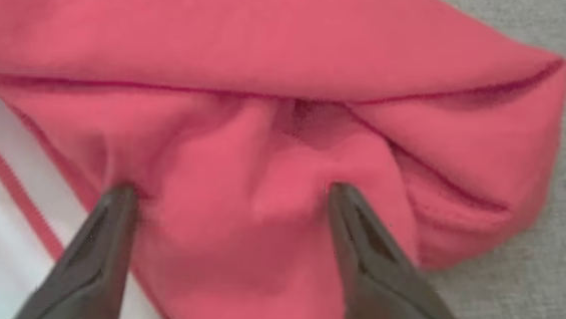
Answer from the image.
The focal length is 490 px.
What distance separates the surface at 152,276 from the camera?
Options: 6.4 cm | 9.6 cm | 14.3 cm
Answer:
9.6 cm
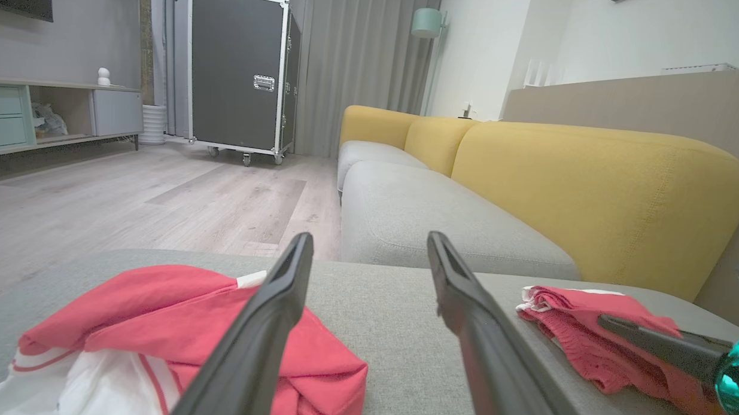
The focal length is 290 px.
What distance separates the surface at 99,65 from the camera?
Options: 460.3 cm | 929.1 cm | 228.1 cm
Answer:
228.1 cm
